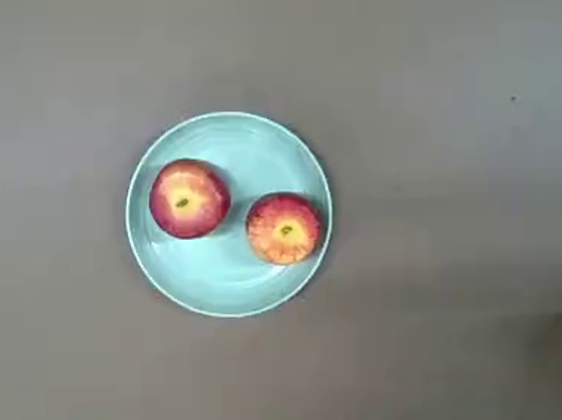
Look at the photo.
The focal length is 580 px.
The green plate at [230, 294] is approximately 0.202 metres in width.
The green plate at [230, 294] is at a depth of 0.582 metres.
